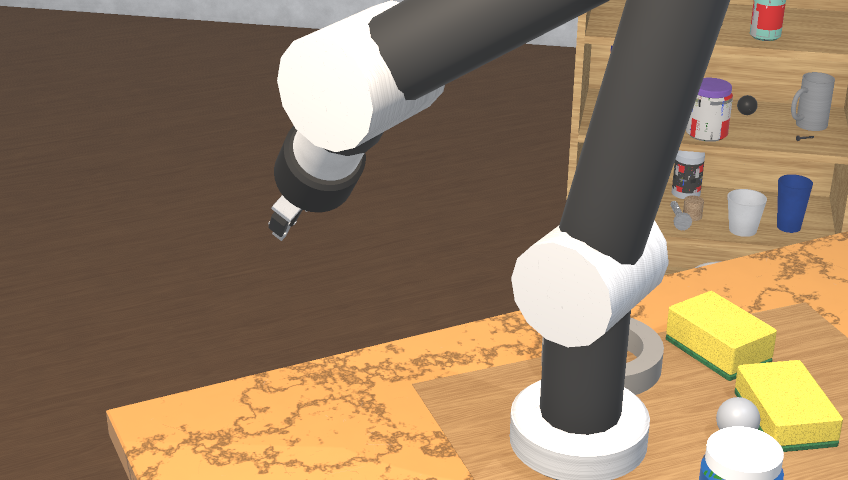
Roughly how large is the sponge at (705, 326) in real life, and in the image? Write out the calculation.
True size ≈ 10.2 cm
Edge pixels: (671, 306), (764, 362)
Size in the image = √((764 − 671)² + (362 − 306)²) = 109 px
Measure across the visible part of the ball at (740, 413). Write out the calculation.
True size ≈ 3.5 cm
Edge pixels: (717, 413), (759, 413)
Size in the image = 759 − 717 = 42 px
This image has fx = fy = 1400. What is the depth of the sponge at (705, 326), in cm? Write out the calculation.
Depth = focal length × true size / size in the image = 1400 × 10.2 / 109 = 131.0 cm
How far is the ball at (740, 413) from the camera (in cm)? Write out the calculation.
Depth = focal length × true size / size in the image = 1400 × 3.5 / 42 = 116.7 cm
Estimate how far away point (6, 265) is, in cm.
330.3
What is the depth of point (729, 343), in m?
1.289
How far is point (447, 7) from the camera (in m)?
1.003
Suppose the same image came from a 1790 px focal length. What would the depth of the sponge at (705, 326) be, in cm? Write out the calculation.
Depth = focal length × true size / size in the image = 1790 × 10.2 / 109 = 167.5 cm
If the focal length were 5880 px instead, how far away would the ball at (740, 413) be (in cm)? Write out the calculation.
Depth = focal length × true size / size in the image = 5880 × 3.5 / 42 = 490.0 cm
